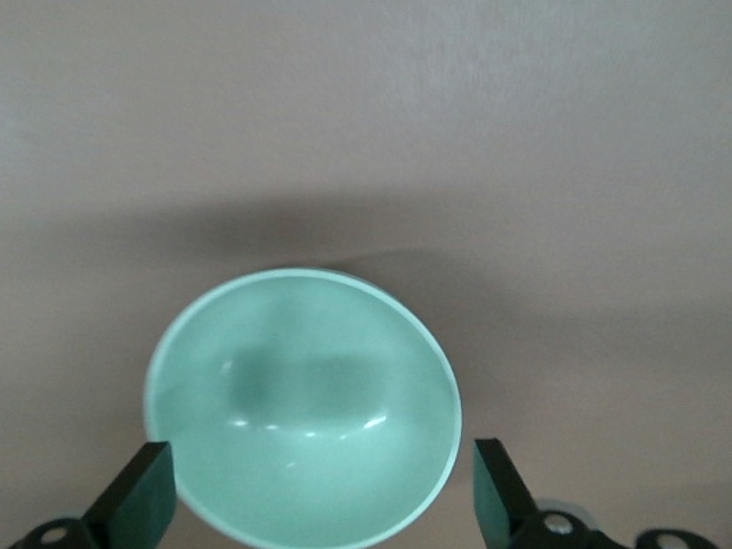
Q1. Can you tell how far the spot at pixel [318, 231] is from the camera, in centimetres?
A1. 26.1 centimetres.

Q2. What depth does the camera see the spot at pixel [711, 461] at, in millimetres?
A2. 282 millimetres.

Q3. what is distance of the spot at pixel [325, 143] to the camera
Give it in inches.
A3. 9.8 inches.

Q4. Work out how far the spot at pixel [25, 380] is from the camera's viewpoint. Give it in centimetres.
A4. 28.7 centimetres.

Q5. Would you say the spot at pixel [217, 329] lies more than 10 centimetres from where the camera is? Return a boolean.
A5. True

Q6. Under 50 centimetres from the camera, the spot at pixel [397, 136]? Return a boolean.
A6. True

